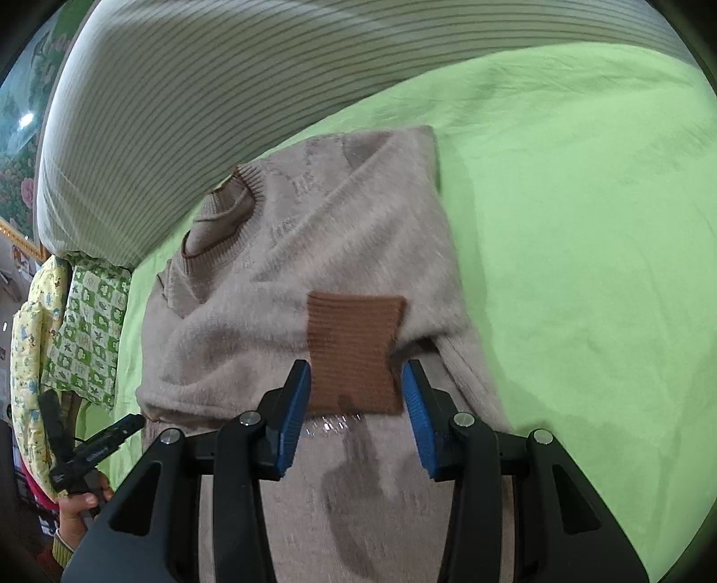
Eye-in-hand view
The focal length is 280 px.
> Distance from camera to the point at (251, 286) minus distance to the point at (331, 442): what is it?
Approx. 0.038 metres
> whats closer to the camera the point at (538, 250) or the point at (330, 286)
The point at (538, 250)
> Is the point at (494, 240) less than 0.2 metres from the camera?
Yes
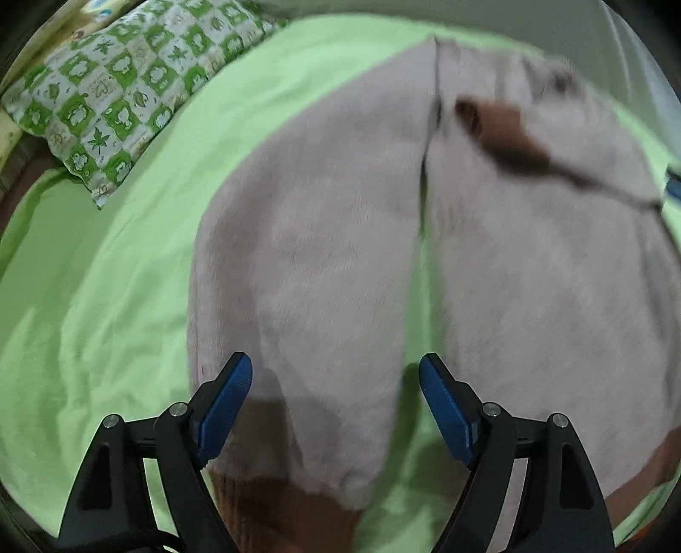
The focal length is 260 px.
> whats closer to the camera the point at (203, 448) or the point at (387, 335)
The point at (203, 448)
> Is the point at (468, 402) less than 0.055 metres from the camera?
No
